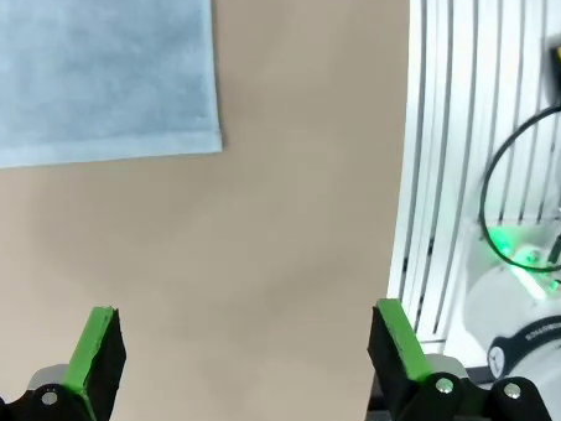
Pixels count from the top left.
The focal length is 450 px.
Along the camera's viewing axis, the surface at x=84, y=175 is 0.362 m out.
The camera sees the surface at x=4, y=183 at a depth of 0.368 m.
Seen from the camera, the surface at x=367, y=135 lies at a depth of 0.341 m.
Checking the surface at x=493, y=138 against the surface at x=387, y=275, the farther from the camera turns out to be the surface at x=493, y=138.
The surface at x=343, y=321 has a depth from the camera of 0.419 m.
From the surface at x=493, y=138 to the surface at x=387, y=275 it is 0.224 m.
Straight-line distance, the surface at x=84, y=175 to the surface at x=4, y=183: 0.092 m.
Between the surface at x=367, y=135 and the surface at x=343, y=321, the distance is 0.181 m.
